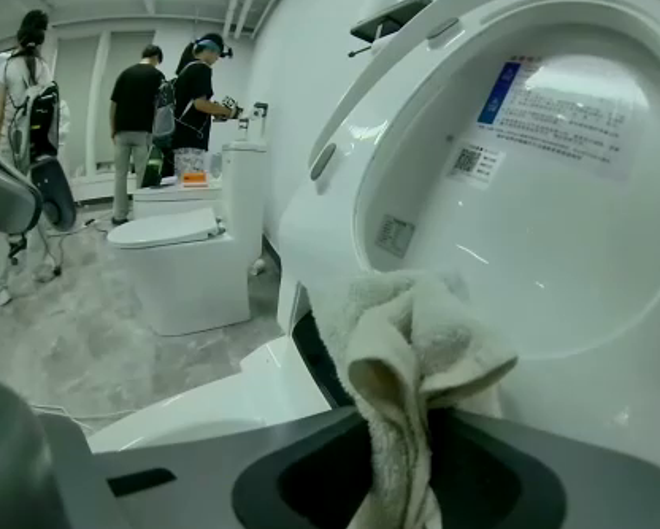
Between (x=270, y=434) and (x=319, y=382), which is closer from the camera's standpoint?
(x=270, y=434)

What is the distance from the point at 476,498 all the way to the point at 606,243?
0.172 meters

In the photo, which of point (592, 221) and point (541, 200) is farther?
point (541, 200)

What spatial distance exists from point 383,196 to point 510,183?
14.4cm

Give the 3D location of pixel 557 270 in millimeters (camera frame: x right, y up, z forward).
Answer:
(156, 0, 119)

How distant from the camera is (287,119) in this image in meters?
1.362

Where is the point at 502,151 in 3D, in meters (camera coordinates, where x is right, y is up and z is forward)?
(0.141, 0.104, 0.164)

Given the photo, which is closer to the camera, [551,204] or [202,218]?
[551,204]

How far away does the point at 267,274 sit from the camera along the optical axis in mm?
1542

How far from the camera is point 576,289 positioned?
105 millimetres

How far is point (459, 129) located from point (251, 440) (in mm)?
280

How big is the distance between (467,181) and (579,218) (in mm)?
103

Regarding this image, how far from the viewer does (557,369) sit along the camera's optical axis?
0.354ft

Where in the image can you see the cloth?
[410,353]

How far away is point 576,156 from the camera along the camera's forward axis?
112mm

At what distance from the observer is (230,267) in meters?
0.940

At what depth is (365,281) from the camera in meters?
0.103

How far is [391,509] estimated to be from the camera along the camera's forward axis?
0.073 metres
